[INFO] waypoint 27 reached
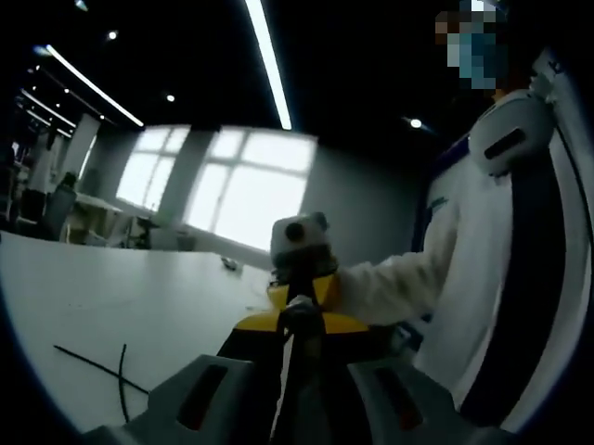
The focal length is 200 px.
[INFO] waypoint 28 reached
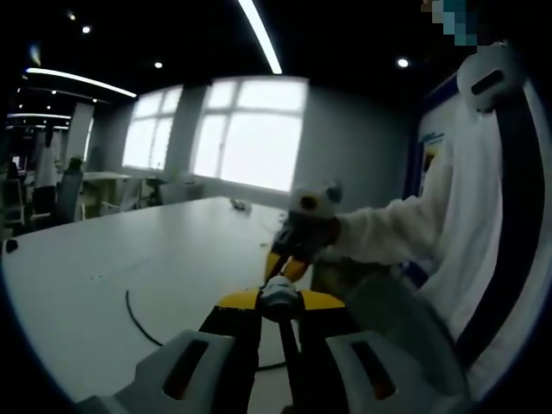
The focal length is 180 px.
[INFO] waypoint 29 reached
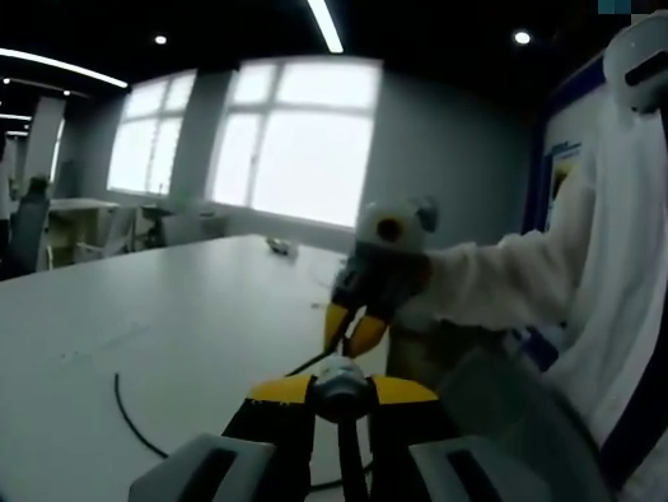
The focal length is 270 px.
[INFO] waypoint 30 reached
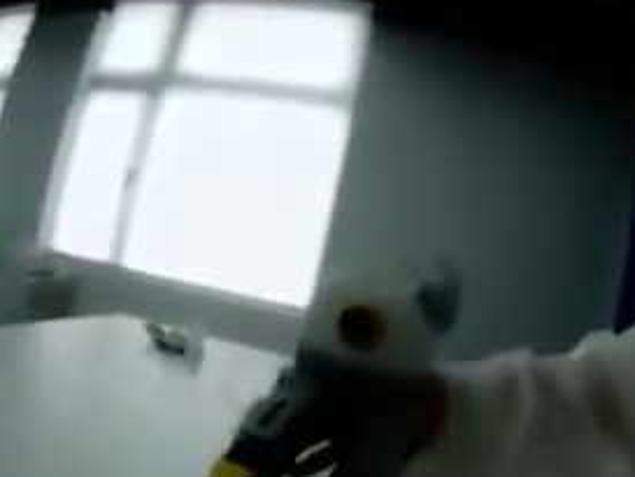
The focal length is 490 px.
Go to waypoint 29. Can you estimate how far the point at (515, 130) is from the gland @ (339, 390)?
It's about 286 centimetres.
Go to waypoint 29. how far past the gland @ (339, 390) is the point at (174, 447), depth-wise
The point at (174, 447) is farther by 16 centimetres.
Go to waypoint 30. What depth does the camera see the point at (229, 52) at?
264 centimetres, roughly.
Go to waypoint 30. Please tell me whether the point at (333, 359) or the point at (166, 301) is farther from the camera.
The point at (166, 301) is deeper.
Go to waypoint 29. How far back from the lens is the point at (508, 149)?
204 centimetres or so.
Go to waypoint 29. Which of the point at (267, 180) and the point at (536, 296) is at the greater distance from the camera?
The point at (267, 180) is deeper.
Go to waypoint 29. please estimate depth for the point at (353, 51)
It's roughly 218 centimetres from the lens.
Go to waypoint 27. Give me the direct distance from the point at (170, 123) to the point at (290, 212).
It comes to 300 centimetres.
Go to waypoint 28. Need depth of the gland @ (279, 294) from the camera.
Its depth is about 9 centimetres.
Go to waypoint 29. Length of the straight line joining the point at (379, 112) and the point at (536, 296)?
I get 239 centimetres.
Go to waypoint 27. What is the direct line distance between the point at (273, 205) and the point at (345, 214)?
About 95 centimetres.
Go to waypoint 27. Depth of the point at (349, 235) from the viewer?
I'd estimate 243 centimetres.
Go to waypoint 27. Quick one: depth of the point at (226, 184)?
About 267 centimetres.
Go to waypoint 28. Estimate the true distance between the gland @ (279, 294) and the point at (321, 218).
roughly 21 centimetres
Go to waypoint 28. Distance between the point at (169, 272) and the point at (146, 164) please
Around 343 centimetres.
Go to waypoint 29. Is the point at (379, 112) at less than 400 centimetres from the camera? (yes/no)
Yes
